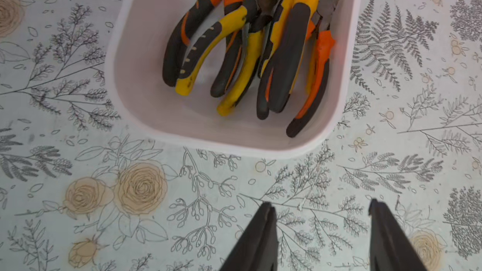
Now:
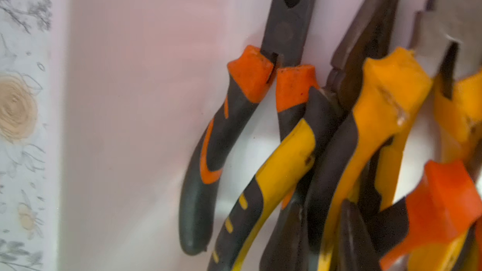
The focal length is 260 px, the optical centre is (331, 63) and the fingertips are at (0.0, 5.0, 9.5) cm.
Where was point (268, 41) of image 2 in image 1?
out of view
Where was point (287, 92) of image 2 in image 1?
out of view
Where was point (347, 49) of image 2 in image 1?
out of view
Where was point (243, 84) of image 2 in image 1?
out of view
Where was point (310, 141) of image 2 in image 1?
[245, 13]
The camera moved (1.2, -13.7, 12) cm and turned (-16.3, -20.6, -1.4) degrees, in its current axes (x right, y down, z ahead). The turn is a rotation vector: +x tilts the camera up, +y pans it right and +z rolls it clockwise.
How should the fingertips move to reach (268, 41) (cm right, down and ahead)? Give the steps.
In image 1: out of view, so can't triangulate
Depth by eye ≈ 10.7 cm
Right of the camera = (x − centre x) × depth ÷ focal length = (268 − 331) × 10.7 ÷ 260 = -2.6 cm
Down from the camera = (y − centre y) × depth ÷ focal length = (41 − 63) × 10.7 ÷ 260 = -0.9 cm
Offset = (right, down, depth) − fingertips = (-2.6, -0.9, 10.7) − (0.0, 5.0, 9.5) = (-2.6, -5.9, 1.2) cm
Between the fingers? no
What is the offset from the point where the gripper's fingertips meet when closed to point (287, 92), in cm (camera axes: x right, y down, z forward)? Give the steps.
In image 1: out of view, so can't triangulate
Depth by eye ≈ 10.3 cm
Right of the camera = (x − centre x) × depth ÷ focal length = (287 − 331) × 10.3 ÷ 260 = -1.7 cm
Down from the camera = (y − centre y) × depth ÷ focal length = (92 − 63) × 10.3 ÷ 260 = 1.1 cm
Offset = (right, down, depth) − fingertips = (-1.7, 1.1, 10.3) − (0.0, 5.0, 9.5) = (-1.7, -3.9, 0.8) cm
Between the fingers? no
